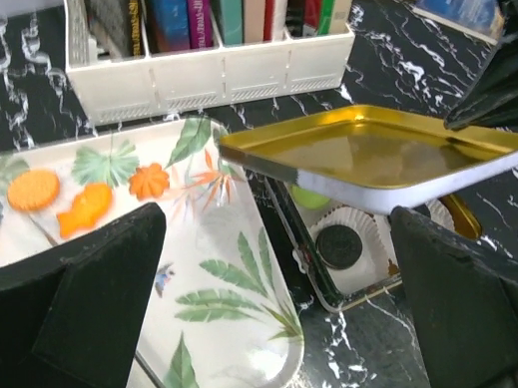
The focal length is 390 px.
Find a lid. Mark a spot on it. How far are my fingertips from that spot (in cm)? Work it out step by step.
Where the fingertips would meet: at (280, 216), depth ≈ 14.9 cm
Lid: at (377, 160), depth ≈ 27.4 cm
Ahead = object depth - fingertip depth = 27.4 - 14.9 = 12.5 cm
Right of the fingertips ≈ 6.7 cm
Down from the fingertips ≈ -2.4 cm
Straight-line distance = √(ahead² + right² + down²) = √(12.5² + 6.7² + (-2.4)²) = 14.4 cm
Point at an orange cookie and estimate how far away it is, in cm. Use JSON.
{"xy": [34, 190], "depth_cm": 39.1}
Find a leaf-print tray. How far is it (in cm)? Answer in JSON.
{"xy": [222, 337], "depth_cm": 34.7}
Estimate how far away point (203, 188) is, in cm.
42.9
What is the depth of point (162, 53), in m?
0.448
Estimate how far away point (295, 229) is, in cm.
38.2
